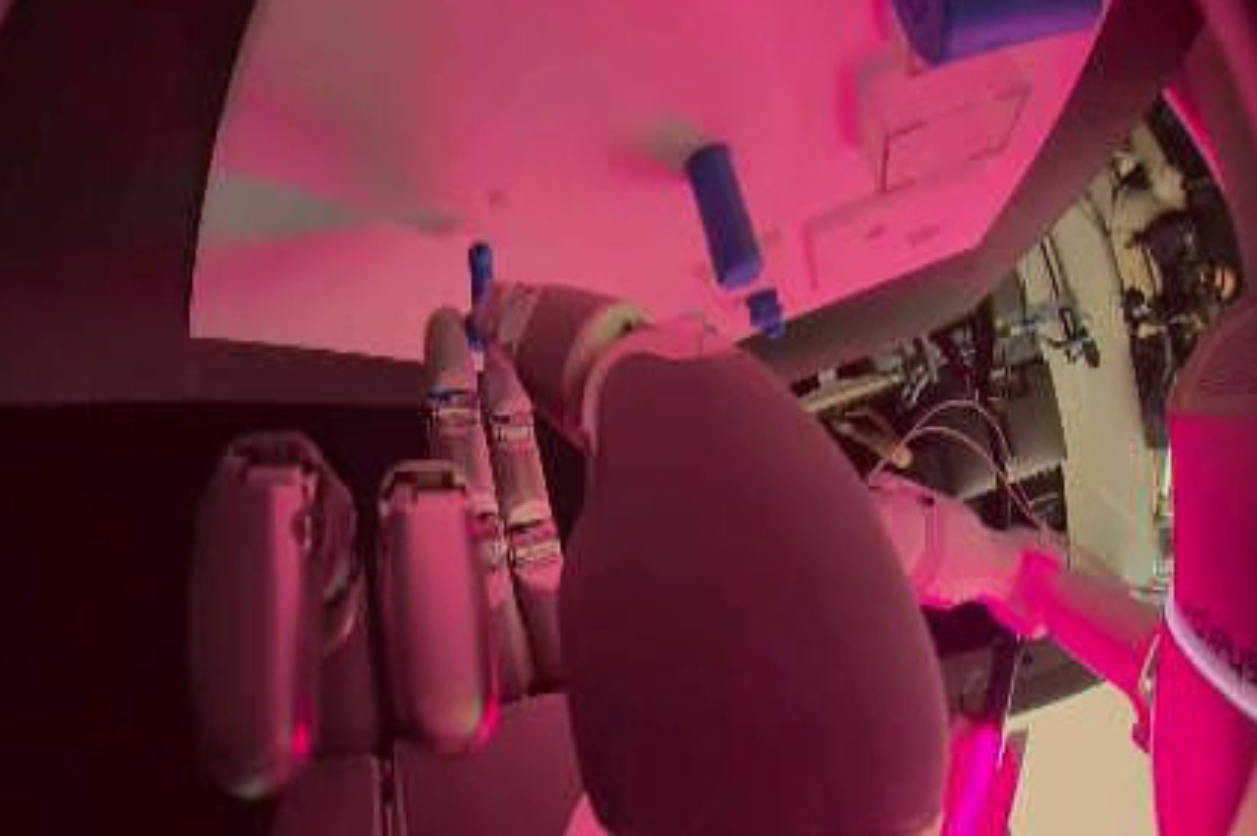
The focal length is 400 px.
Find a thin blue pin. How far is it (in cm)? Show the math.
Location: (727, 232)
Endpoints: (703, 149), (744, 286)
Apparent size = sqrt((744 - 703)**2 + (286 - 149)**2) = 143 px
True size ~ 4.1 cm
Distance from the camera = focal length * true size / apparent size = 400 * 4.1 / 143 = 11.5 cm
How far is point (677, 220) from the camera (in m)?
0.163
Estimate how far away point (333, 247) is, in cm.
11.2
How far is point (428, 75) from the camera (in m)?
0.072
